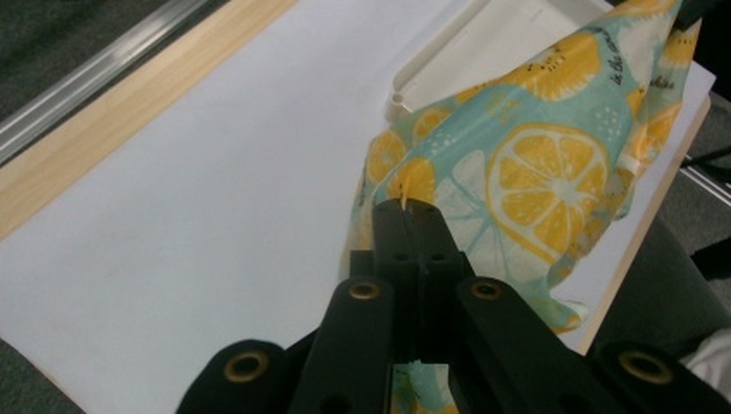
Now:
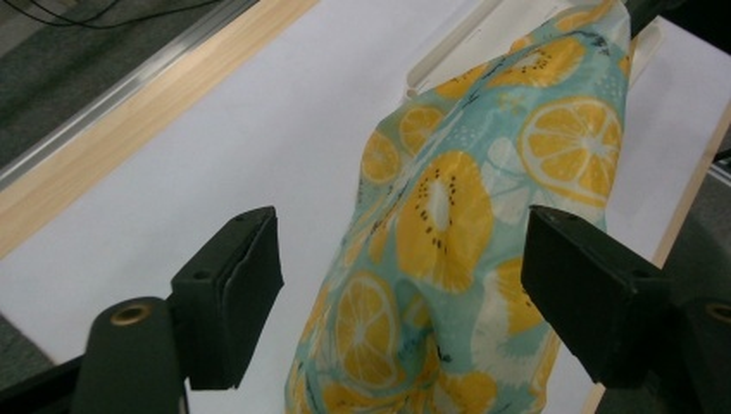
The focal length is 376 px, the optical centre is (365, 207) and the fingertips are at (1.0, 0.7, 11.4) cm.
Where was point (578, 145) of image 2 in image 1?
[548, 187]
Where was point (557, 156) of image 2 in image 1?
[523, 193]
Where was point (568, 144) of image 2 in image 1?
[538, 183]
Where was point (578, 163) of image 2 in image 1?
[541, 208]
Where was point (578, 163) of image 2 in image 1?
[541, 208]
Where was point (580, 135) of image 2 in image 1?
[554, 175]
